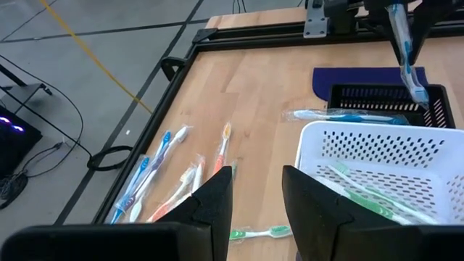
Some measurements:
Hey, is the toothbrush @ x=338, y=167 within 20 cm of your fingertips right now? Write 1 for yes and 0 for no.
0
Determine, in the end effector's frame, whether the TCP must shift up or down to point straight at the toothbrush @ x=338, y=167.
down
